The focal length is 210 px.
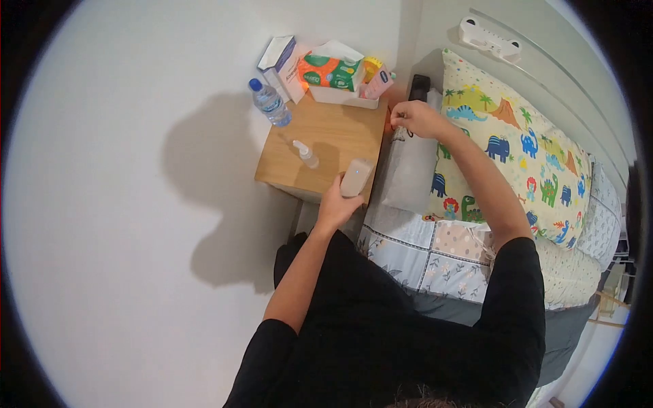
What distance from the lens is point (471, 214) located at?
38.7 cm

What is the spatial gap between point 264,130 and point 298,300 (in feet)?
1.866

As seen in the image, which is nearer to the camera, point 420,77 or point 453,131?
point 453,131

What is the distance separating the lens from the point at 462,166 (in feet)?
1.096

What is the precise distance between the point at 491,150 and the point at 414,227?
341 millimetres

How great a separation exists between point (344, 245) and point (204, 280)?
0.463 m

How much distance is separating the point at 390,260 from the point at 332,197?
30.7 centimetres

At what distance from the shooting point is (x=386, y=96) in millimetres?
635

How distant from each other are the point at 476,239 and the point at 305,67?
29.77 inches

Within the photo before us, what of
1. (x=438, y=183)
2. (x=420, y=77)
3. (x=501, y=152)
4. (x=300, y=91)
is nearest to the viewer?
(x=501, y=152)

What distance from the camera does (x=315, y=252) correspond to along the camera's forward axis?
421 mm

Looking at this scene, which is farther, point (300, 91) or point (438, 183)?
point (300, 91)

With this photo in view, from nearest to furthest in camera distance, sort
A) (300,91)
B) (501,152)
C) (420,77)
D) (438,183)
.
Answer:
(501,152)
(438,183)
(420,77)
(300,91)

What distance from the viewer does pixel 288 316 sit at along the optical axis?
370 mm

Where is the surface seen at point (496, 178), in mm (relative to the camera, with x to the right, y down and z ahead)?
(313, -64, 277)

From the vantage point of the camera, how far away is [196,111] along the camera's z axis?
0.409 meters

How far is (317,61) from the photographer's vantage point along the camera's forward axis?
49.4 cm

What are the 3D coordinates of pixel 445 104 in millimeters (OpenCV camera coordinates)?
(280, -250, 370)

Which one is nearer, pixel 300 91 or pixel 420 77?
pixel 420 77

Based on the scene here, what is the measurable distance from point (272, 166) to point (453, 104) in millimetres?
566

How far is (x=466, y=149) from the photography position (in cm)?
30.6

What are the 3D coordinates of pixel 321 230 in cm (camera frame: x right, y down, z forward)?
(-0.3, 3.5, 43.7)

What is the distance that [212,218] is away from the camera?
0.525 m
